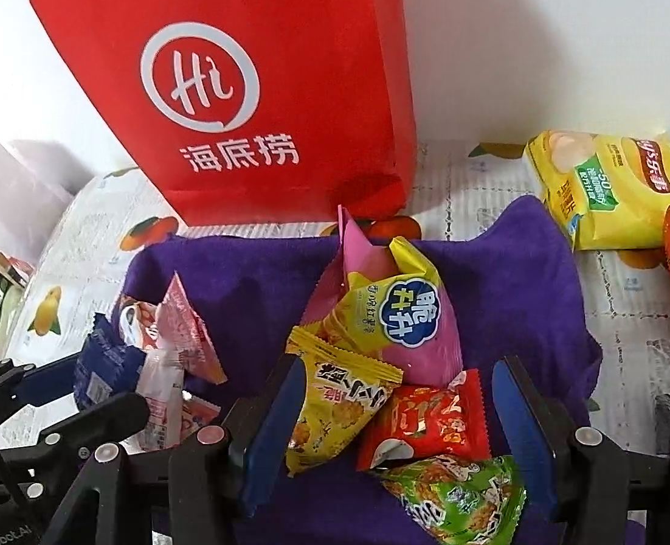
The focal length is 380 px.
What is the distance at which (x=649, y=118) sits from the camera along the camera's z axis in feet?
0.801

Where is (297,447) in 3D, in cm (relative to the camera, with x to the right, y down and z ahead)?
(-2.1, 8.4, 16.8)

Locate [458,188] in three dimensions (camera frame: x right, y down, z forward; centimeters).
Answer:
(10.6, -7.3, 30.5)

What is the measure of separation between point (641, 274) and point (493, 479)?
0.200 meters

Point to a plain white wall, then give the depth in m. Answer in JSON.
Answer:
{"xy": [605, 4], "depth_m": 0.177}

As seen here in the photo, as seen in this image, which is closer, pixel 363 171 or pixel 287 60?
pixel 287 60

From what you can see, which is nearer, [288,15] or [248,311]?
[288,15]

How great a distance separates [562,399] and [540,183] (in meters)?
0.170

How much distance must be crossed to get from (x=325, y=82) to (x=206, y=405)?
0.711 ft

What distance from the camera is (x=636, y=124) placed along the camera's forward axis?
0.839ft

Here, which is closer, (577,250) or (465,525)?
(465,525)

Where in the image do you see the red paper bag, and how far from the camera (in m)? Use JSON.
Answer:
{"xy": [247, 53], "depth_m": 0.176}

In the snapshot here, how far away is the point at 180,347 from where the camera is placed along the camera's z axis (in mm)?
220

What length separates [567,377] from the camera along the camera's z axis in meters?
0.168

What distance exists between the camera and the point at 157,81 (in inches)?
7.79

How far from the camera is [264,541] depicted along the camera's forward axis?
0.179 meters

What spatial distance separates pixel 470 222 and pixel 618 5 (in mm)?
230

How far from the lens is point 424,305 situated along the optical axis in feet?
0.653

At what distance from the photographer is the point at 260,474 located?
2.98 inches
